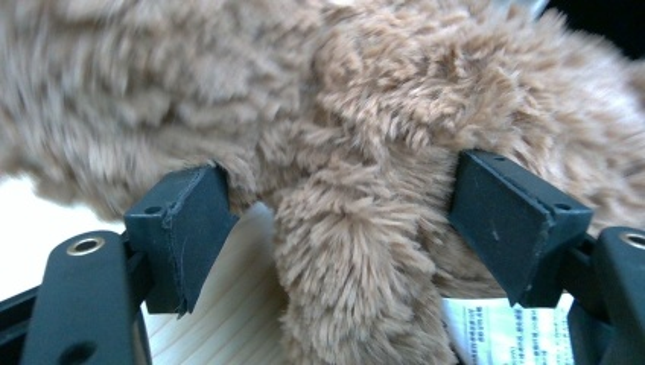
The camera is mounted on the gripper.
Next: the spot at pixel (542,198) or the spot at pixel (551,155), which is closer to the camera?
the spot at pixel (542,198)

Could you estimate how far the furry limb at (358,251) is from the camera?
9.4 cm

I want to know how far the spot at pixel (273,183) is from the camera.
10.3 cm

